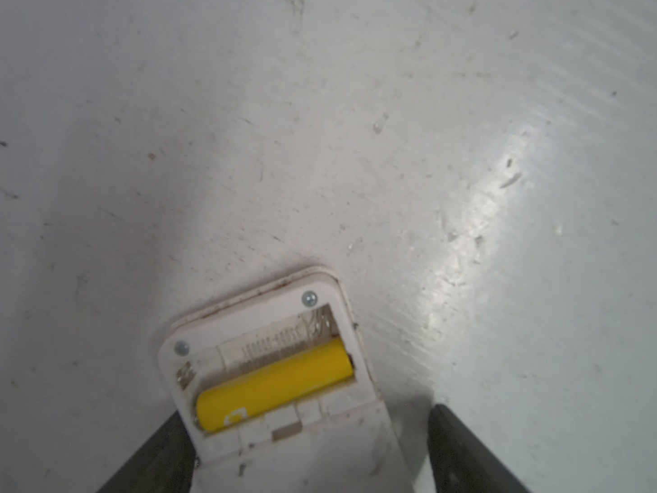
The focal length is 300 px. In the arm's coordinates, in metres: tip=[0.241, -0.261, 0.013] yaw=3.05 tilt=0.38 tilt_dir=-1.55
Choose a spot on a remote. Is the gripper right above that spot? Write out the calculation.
Remote: pixel (338, 444)
Going straight down, the gripper lands at: (304, 423)
Error right in the image: about 0.009 m
Error up in the image: about 0.002 m
Image right, in the arm's axes = (cos(yaw), sin(yaw)) = (cos(3.05), sin(3.05)) = (-0.996, 0.091)
Image up, in the arm's axes = (-sin(yaw), cos(yaw)) = (-0.091, -0.996)
Move = error right * image right + error up * image up = 0.009 * (-0.996, 0.091) + 0.002 * (-0.091, -0.996) = (-0.009, -0.001) m
Target = tip + move = (0.241, -0.261) + (-0.009, -0.001) = (0.232, -0.262) m
Distance to move = sqrt((-0.009)^2 + (-0.001)^2) = 0.009 m
Lined up (within 0.02 m)? 0.009 < 0.02, so yes
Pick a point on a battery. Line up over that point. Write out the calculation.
Battery: pixel (275, 385)
Going straight down, the gripper lands at: (304, 423)
Error right in the image: about -0.008 m
Error up in the image: about 0.016 m
Image right, in the arm's axes = (cos(yaw), sin(yaw)) = (cos(3.05), sin(3.05)) = (-0.996, 0.091)
Image up, in the arm's axes = (-sin(yaw), cos(yaw)) = (-0.091, -0.996)
Move = error right * image right + error up * image up = -0.008 * (-0.996, 0.091) + 0.016 * (-0.091, -0.996) = (0.007, -0.017) m
Target = tip + move = (0.241, -0.261) + (0.007, -0.017) = (0.248, -0.278) m
Distance to move = sqrt(0.007^2 + (-0.017)^2) = 0.018 m
Lined up before moving (within 0.02 m)? 0.018 < 0.02, so yes
